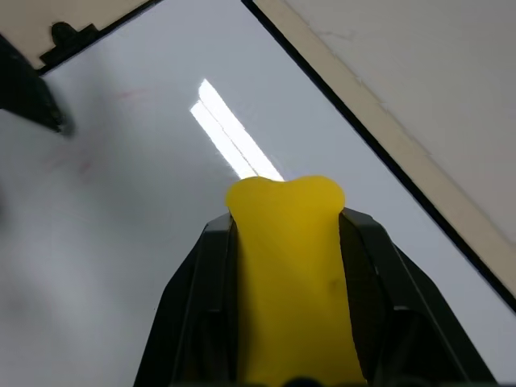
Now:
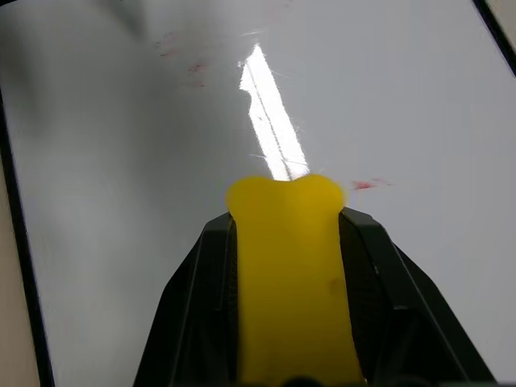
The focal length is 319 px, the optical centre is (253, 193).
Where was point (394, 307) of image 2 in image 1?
on the gripper
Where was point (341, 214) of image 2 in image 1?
on the gripper
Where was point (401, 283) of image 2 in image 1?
on the gripper
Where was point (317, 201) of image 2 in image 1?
moved
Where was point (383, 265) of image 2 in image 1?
on the gripper
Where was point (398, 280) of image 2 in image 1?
on the gripper
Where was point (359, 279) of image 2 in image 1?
on the gripper
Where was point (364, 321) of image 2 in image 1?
on the gripper
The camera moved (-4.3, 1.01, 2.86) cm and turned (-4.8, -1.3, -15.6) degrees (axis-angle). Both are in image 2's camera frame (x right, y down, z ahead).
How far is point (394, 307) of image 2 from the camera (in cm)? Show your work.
Match in image 1: it moves with the camera, so can't triangulate
Estimated depth: about 5.8 cm
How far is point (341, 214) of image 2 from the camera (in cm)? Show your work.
Match in image 1: it moves with the camera, so can't triangulate
Estimated depth: about 8.9 cm
